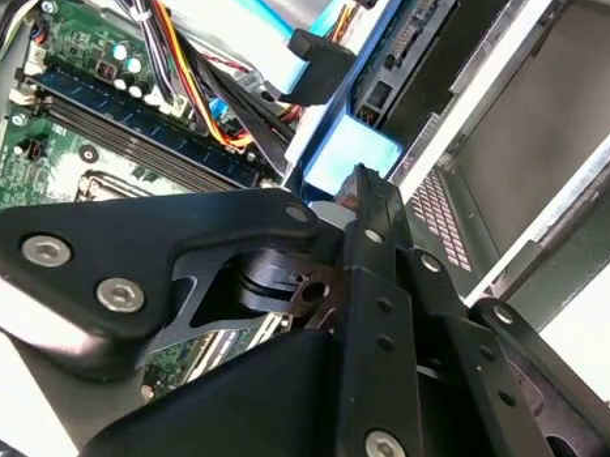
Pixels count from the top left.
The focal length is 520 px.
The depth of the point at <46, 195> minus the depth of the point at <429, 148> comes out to 0.178 metres.
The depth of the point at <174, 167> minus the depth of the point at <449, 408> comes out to 0.237 metres.
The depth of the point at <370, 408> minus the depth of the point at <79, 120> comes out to -0.243 metres.
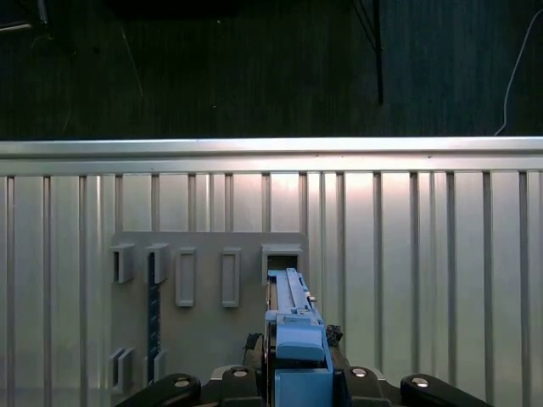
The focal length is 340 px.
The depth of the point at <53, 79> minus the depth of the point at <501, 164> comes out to 0.819 metres.
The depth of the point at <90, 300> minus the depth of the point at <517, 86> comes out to -0.823 metres.
